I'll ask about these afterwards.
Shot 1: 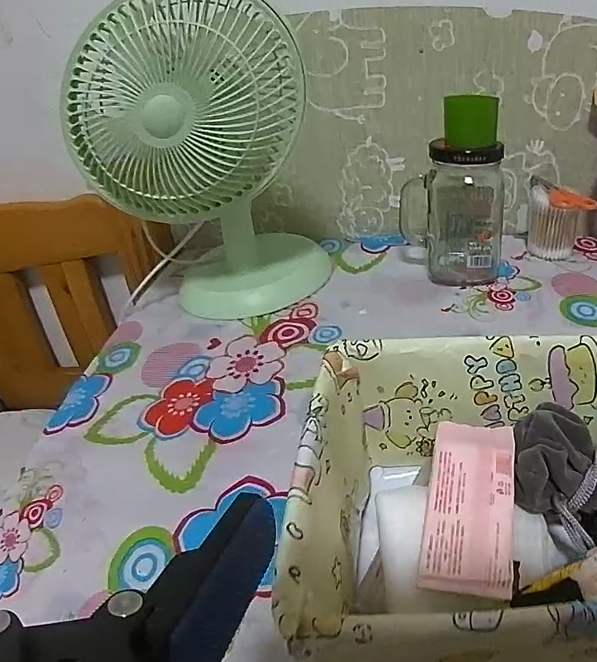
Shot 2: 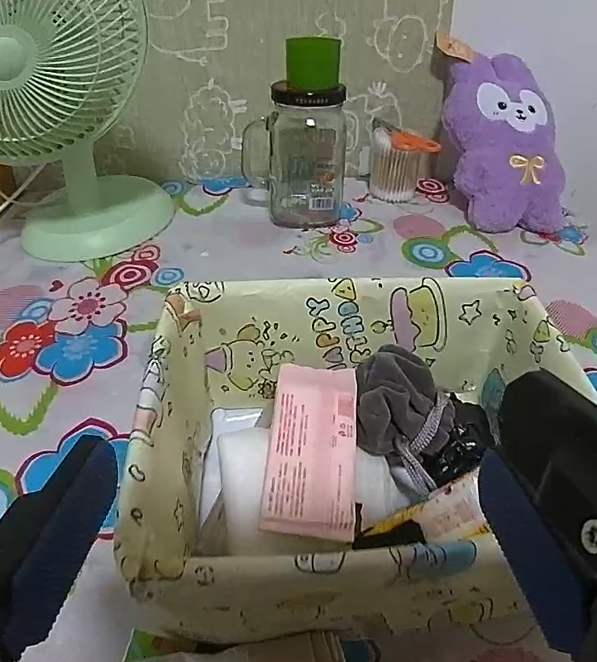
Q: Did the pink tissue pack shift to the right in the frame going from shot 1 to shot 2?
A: no
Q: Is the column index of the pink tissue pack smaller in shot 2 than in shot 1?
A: yes
